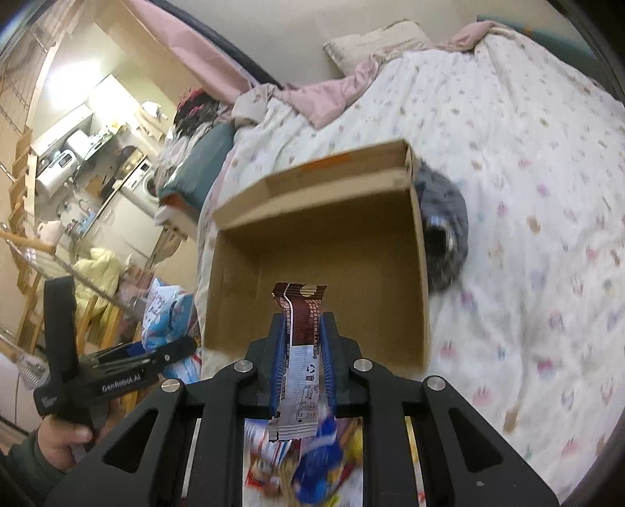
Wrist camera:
**Question:** Depth of the box at (x=313, y=250) from the viewer?
A. 23.1 in B. 36.1 in C. 14.7 in D. 56.4 in
**Answer:** C.

**Question:** Has the blue-and-white bag at (x=168, y=316) got more than 10 in of space between it and the camera?
A. No B. Yes
**Answer:** A.

**Question:** What distance separates pixel (x=125, y=146) from the camera?
A. 44.5 in B. 86.4 in
**Answer:** B.

**Question:** in the picture how much farther away pixel (x=116, y=263) is than pixel (x=418, y=284)
A. 27.9 in B. 58.1 in
**Answer:** B.

**Question:** What depth would a depth sensor at the camera report for pixel (x=429, y=371)?
A. 26.6 in B. 15.4 in C. 8.9 in D. 5.2 in
**Answer:** C.

**Question:** Between pixel (x=192, y=89) and pixel (x=414, y=106), which is at greater depth?
A. pixel (x=414, y=106) B. pixel (x=192, y=89)
**Answer:** B.

**Question:** Between the box at (x=313, y=250) and the blue-and-white bag at (x=168, y=316), what's the distance?
A. 1.5 in B. 5.1 in C. 2.7 in D. 9.5 in
**Answer:** D.

